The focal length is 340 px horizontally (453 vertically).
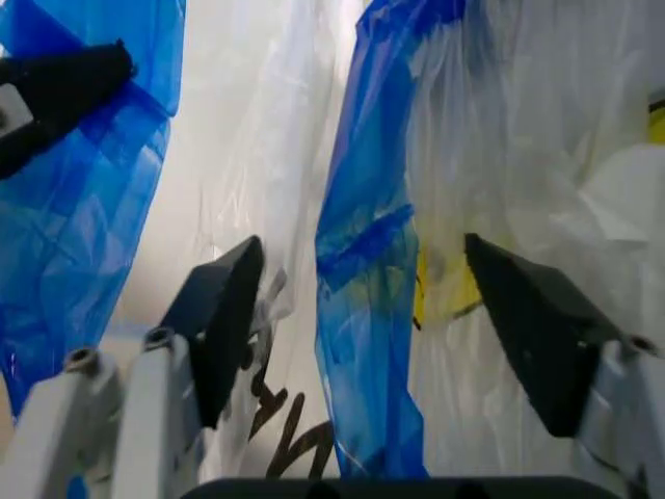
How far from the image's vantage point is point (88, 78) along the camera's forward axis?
0.384 ft

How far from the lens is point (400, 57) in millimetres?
112

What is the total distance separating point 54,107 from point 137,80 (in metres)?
0.028

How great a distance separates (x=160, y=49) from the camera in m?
0.130

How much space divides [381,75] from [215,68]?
0.830 feet

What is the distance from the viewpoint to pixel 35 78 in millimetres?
109

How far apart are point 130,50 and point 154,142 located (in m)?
0.026

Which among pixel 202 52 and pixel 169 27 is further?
pixel 202 52

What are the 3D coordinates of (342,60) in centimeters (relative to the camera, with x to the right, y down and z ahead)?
(1.0, -9.1, 21.5)

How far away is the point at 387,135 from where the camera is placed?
117 millimetres

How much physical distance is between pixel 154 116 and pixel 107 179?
2.5 centimetres

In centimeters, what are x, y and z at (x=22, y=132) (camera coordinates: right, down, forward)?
(-9.6, -2.8, 10.6)

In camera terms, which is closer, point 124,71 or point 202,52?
point 124,71

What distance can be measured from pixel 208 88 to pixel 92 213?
0.758 feet

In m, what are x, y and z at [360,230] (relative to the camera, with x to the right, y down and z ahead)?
(0.012, -0.006, 0.122)

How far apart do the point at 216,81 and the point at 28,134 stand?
233 millimetres

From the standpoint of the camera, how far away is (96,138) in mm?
125

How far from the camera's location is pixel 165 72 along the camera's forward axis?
0.433ft

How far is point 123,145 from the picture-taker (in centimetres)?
12.9

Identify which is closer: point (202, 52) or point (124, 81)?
point (124, 81)

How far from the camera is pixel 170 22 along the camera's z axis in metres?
0.132
